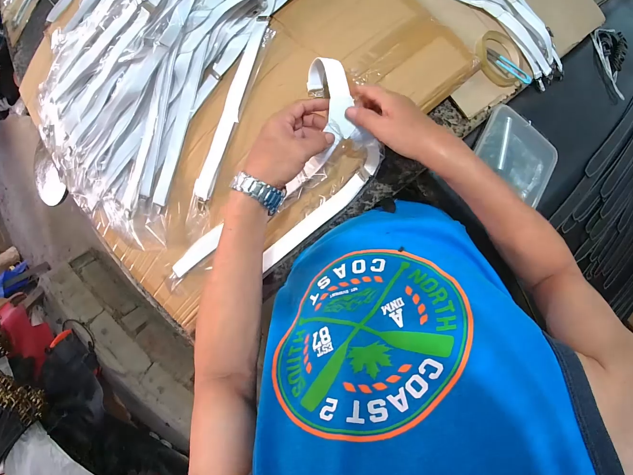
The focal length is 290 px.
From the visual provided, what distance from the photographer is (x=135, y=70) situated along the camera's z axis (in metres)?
0.354

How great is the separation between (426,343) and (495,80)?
44.6 centimetres

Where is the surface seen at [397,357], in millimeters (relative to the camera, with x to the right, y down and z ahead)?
(62, 91, 204)

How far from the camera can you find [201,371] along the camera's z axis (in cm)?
29.3

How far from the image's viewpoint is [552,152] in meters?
0.388

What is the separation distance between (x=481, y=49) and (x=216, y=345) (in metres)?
0.589

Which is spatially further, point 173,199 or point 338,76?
point 173,199

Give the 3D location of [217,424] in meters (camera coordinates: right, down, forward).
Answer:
(-0.097, 0.179, 0.229)

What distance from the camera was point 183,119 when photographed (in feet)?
1.444

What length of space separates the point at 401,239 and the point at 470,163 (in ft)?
0.383

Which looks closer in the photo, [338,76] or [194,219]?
[338,76]

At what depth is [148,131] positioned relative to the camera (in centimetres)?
42.9

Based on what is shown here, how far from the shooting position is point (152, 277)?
0.546 meters

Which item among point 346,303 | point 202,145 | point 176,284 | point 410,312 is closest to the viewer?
point 410,312

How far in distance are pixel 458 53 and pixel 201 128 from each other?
446 millimetres

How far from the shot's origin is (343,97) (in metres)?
0.337

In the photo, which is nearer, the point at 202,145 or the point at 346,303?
the point at 346,303

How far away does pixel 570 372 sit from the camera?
12.1 cm

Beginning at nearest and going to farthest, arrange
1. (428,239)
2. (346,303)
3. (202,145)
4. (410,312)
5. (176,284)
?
(410,312), (346,303), (428,239), (202,145), (176,284)

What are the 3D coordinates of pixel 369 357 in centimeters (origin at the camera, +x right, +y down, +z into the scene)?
(4.1, 9.3, 21.2)

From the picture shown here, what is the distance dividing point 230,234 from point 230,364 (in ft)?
0.476

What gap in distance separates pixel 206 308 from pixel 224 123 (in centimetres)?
30.4

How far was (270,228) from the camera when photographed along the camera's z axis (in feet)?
1.603
